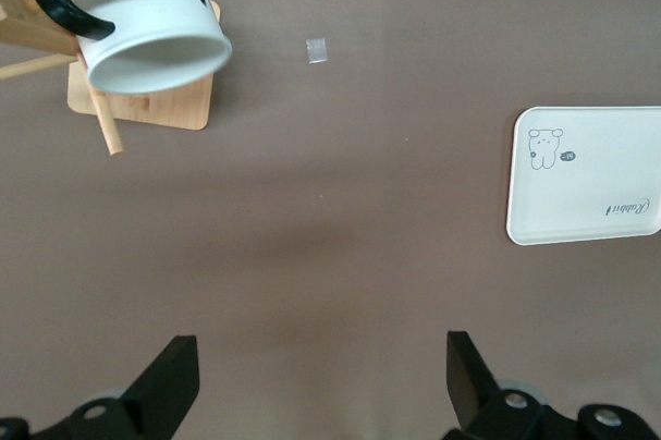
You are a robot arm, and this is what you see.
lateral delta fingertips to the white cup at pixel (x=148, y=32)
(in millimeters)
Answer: 109 to the left
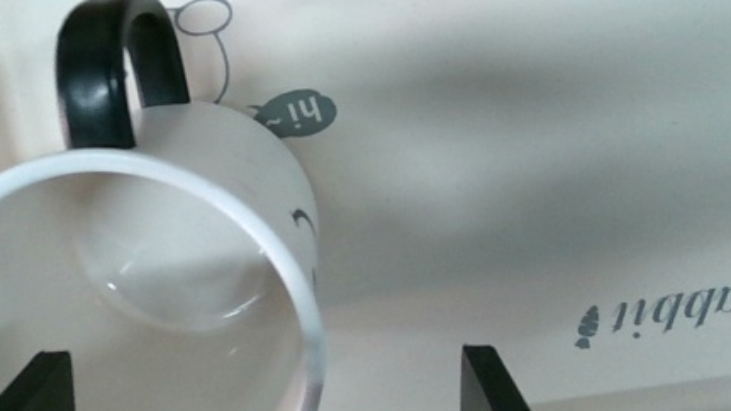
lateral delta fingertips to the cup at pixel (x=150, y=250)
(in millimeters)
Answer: 48 to the left
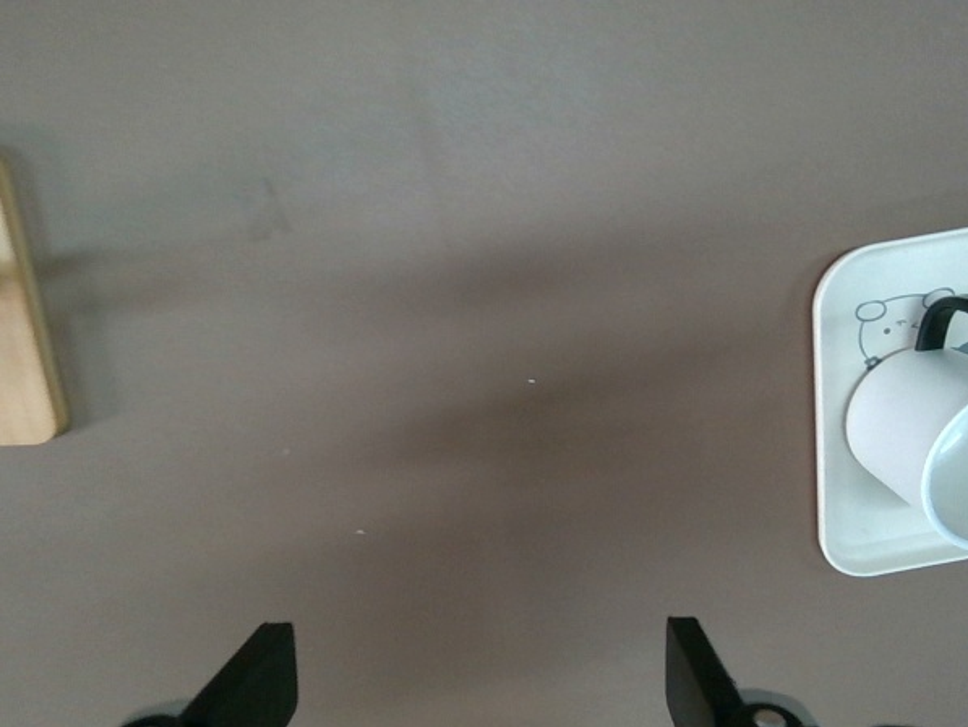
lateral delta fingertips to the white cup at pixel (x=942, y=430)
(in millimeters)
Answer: 214 to the right
